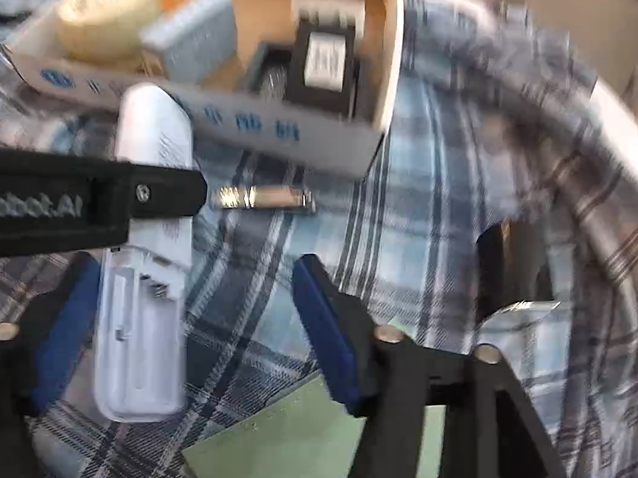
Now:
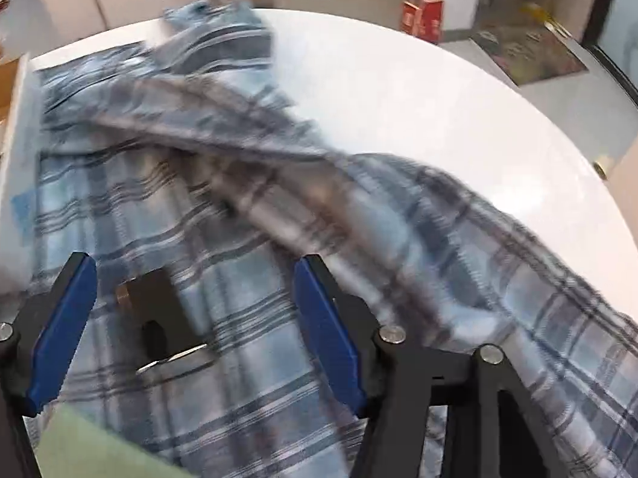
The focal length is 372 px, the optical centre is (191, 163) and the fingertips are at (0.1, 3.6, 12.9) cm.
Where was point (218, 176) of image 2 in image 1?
[565, 171]
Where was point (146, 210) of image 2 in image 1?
[493, 164]
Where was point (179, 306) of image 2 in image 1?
[547, 264]
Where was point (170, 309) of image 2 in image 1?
[545, 259]
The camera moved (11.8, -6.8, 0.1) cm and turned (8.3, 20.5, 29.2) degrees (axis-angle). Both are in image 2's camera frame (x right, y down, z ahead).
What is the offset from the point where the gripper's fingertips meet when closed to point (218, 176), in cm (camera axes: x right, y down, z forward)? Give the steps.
Match in image 1: (565, 171)
Lens distortion: too large to triangulate
Estimated depth ~ 19.1 cm
Right of the camera = (x - centre x) * depth / focal length = (218 - 191) * 19.1 / 372 = 1.4 cm
Down from the camera = (y - centre y) * depth / focal length = (176 - 163) * 19.1 / 372 = 0.7 cm
From the fingertips = (right, down, depth) - fingertips = (1.4, 0.7, 19.1) - (0.1, 3.6, 12.9) = (1.3, -2.9, 6.2) cm
Between the fingers? no
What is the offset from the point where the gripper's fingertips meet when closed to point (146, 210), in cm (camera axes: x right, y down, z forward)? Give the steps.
Match in image 1: (493, 164)
Lens distortion: too large to triangulate
Estimated depth ~ 21.0 cm
Right of the camera = (x - centre x) * depth / focal length = (146 - 191) * 21.0 / 372 = -2.5 cm
Down from the camera = (y - centre y) * depth / focal length = (210 - 163) * 21.0 / 372 = 2.7 cm
From the fingertips = (right, down, depth) - fingertips = (-2.5, 2.7, 21.0) - (0.1, 3.6, 12.9) = (-2.6, -0.9, 8.1) cm
Between the fingers? no
